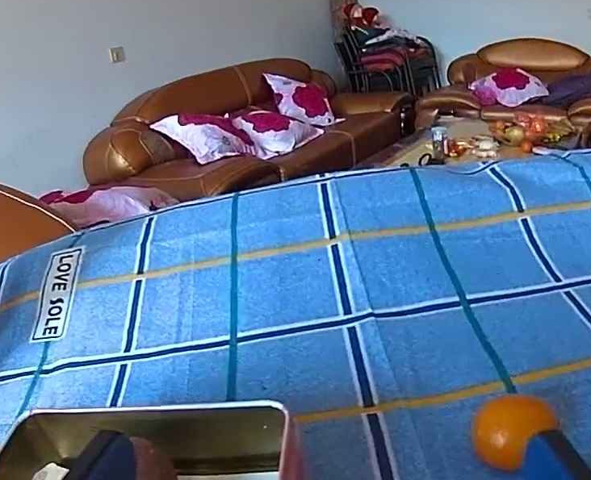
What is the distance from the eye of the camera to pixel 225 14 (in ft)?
10.427

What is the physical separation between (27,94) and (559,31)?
3781 mm

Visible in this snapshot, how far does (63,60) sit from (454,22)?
122.32 inches

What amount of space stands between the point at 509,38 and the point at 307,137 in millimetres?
2242

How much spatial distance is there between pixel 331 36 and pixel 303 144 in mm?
2139

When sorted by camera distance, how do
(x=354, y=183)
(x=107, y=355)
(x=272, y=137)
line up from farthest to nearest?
(x=272, y=137) > (x=354, y=183) > (x=107, y=355)

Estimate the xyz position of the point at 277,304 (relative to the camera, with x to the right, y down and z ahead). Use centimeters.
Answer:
(-1.3, 4.4, 33.7)

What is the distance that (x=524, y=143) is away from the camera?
174.5cm

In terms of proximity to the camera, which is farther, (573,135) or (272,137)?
(272,137)

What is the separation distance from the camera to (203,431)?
8.35 inches

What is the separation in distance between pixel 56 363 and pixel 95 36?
2.570m

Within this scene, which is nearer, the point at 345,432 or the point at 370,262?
the point at 345,432

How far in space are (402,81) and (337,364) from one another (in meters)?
3.738

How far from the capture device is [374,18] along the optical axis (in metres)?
3.858

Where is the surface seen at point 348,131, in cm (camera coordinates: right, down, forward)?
(30.4, -64.6, 285.7)

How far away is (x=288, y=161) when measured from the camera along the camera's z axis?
2372 mm

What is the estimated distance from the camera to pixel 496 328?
0.286 meters

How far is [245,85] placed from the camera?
299.2 centimetres

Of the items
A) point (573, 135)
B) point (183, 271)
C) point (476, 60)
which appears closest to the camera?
point (183, 271)

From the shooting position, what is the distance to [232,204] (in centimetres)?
42.2

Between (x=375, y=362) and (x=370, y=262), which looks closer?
(x=375, y=362)

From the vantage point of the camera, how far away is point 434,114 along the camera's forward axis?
3.179 m

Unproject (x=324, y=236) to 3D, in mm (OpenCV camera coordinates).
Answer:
(22, -3, 379)
